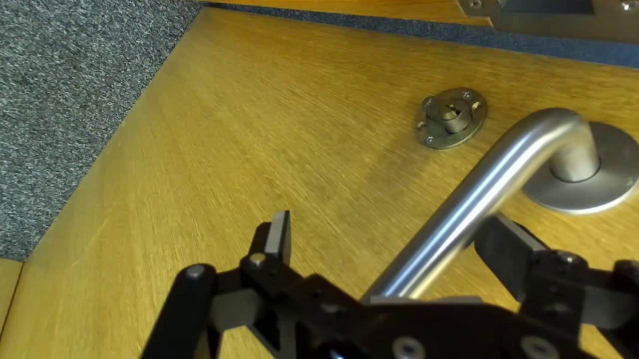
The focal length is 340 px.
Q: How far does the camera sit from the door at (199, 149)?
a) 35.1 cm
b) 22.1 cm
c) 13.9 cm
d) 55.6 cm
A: d
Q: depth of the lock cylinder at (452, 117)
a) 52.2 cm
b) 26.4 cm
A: b
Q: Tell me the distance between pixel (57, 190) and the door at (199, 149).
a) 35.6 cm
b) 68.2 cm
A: b
